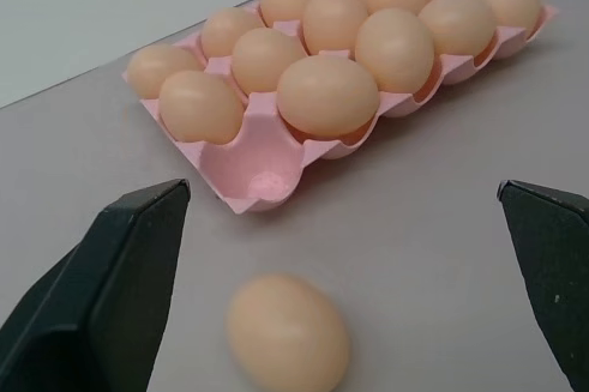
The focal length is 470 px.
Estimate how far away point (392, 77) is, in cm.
22.5
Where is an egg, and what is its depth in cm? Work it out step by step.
Position in the image: (287, 336)
Edges: (247, 282), (331, 391)
Apparent size = √((331 - 247)² + (391 - 282)²) = 138 px
Physical size ≈ 4.7 cm
Distance = focal length · physical size / apparent size = 470 · 4.7 / 138 = 16.0 cm
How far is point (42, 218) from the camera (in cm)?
23.8
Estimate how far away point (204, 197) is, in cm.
24.0
